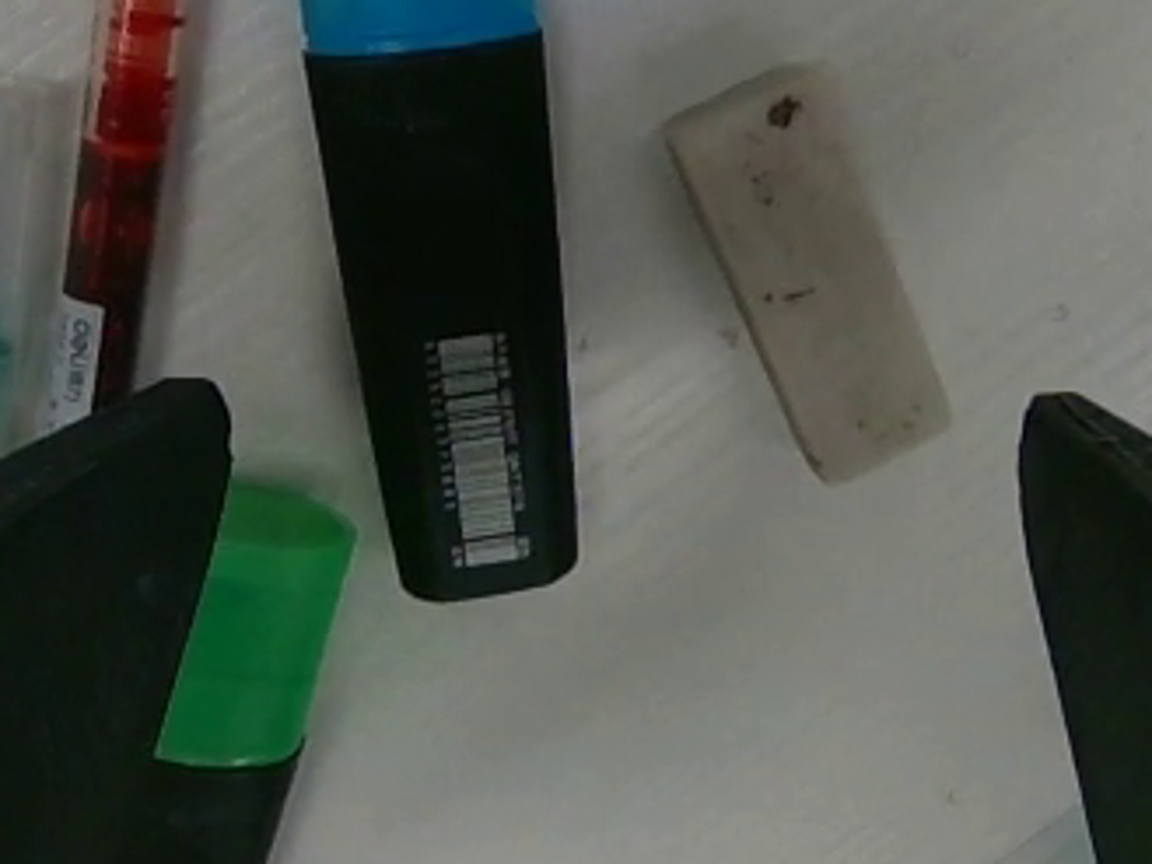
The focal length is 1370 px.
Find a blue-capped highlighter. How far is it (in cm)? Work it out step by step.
Position in the image: (425, 54)
Edges: (327, 183), (553, 156)
Size in pixels = √((553 − 327)² + (183 − 156)²) = 228 px
Real size ≈ 2.6 cm
Distance from the camera = focal length × real size / size in pixels = 1370 × 2.6 / 228 = 15.6 cm
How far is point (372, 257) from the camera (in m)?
0.160
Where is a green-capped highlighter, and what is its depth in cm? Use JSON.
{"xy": [208, 806], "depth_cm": 17.5}
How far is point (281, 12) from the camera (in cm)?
16.3
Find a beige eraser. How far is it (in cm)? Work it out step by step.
Position in the image: (761, 152)
Edges: (739, 303), (885, 245)
Size in pixels = √((885 − 739)² + (303 − 245)²) = 157 px
Real size ≈ 2.0 cm
Distance from the camera = focal length × real size / size in pixels = 1370 × 2.0 / 157 = 17.5 cm
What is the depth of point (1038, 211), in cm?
19.1
